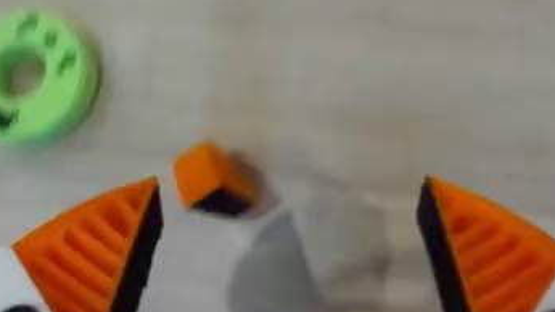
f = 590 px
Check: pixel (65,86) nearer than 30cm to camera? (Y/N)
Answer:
N.
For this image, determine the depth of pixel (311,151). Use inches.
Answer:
13.6
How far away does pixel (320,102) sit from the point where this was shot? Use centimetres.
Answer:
35.1
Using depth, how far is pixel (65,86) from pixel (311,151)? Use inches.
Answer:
6.1
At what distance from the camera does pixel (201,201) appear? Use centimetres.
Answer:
26.6
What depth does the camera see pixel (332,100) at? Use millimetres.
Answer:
350
